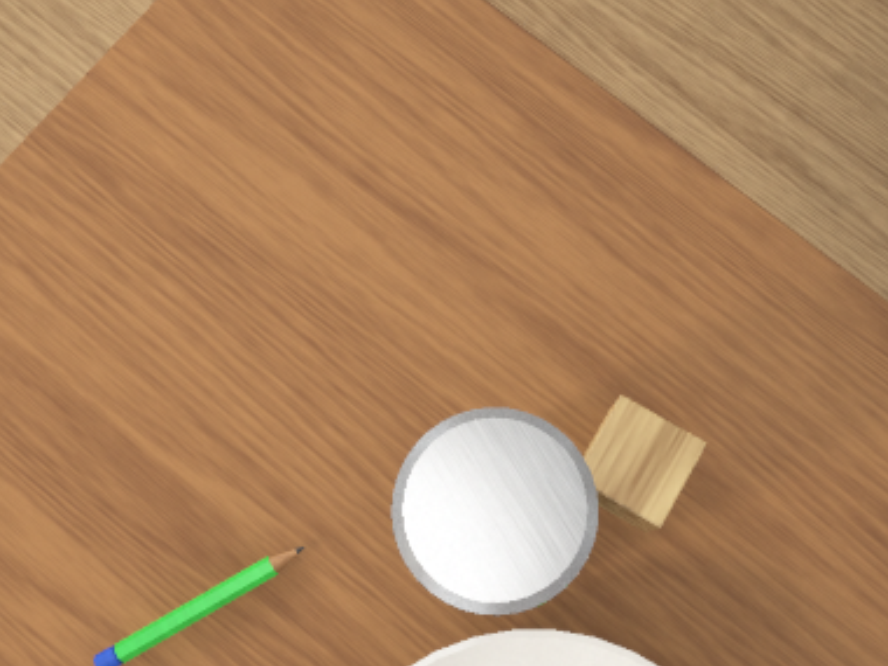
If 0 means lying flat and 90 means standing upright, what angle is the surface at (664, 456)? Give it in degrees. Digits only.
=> 0
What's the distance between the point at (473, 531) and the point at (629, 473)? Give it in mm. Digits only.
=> 107
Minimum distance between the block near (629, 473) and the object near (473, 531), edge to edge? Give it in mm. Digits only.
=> 4
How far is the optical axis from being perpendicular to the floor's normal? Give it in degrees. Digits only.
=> 76
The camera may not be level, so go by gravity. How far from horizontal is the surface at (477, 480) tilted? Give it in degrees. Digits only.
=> 0
